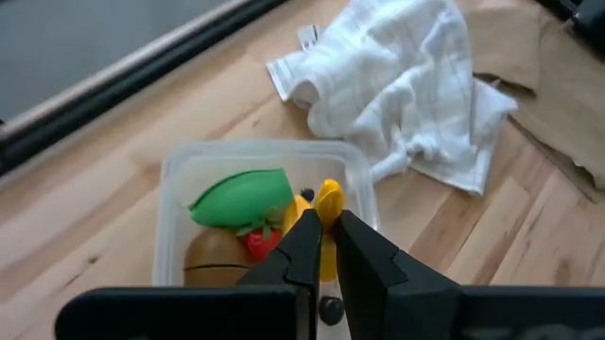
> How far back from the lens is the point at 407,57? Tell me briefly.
The camera is 36.9 cm from the point at 407,57.
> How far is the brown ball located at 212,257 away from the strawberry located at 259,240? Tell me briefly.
Around 4.0 cm.
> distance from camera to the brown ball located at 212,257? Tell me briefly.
Around 24.1 cm.
